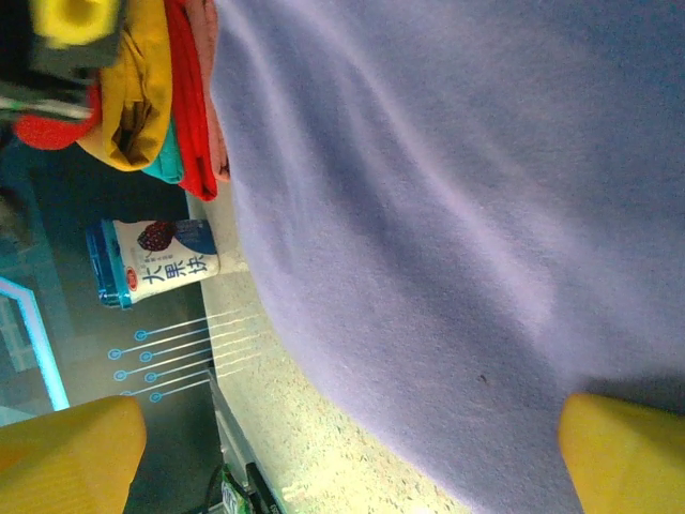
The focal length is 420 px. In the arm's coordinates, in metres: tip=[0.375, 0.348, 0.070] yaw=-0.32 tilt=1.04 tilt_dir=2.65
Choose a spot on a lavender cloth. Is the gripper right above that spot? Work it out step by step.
Lavender cloth: at (457, 170)
Where the gripper would land: (516, 350)
Offset right in the picture: about -0.024 m
Offset up in the picture: about 0.049 m
Picture right, in the arm's axes = (cos(yaw), sin(yaw)) = (cos(-0.32), sin(-0.32)) = (0.949, -0.315)
Picture up, in the arm's axes = (-sin(yaw), cos(yaw)) = (0.315, 0.949)
Move = offset right * picture right + offset up * picture up = -0.024 * (0.949, -0.315) + 0.049 * (0.315, 0.949) = (-0.007, 0.054) m
Target = tip + move = (0.375, 0.348) + (-0.007, 0.054) = (0.368, 0.402) m
Length of the move = sqrt((-0.007)^2 + 0.054^2) = 0.054 m
Lined up (within 0.02 m)? 0.054 >= 0.02, so no
